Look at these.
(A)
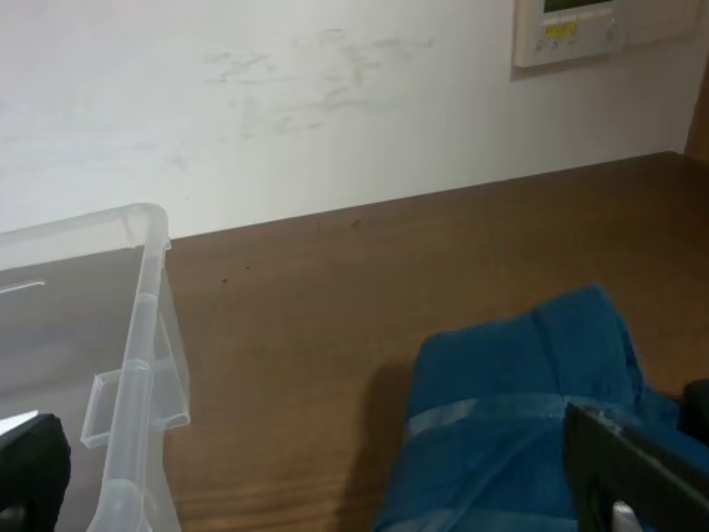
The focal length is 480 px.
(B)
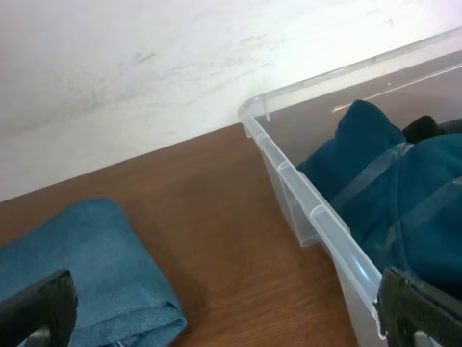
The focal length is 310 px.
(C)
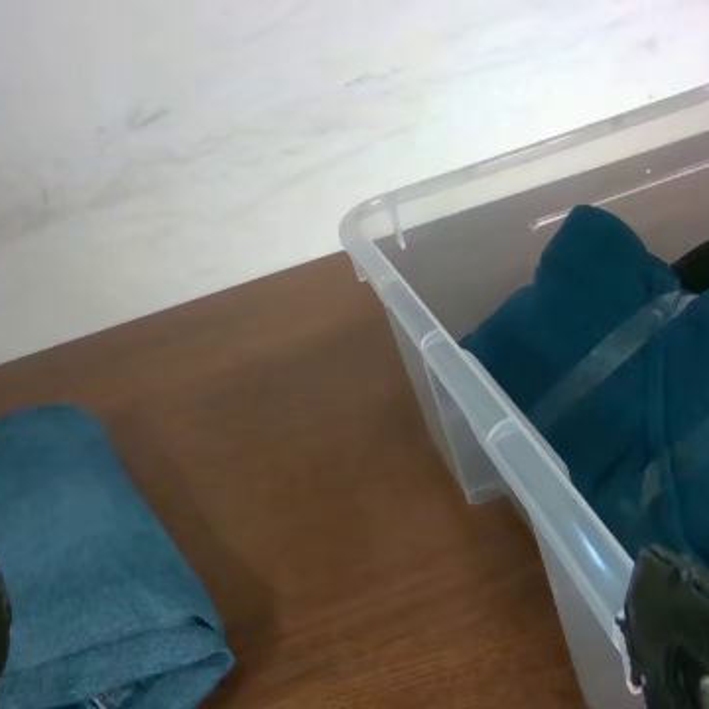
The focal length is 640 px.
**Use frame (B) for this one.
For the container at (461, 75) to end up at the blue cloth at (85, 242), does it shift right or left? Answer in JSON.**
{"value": "left"}

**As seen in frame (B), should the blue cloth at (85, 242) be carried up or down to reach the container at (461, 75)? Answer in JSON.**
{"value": "up"}

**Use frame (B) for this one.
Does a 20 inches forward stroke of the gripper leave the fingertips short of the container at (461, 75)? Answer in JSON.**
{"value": false}

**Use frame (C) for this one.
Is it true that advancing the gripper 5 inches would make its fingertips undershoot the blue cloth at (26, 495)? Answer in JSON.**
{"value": true}

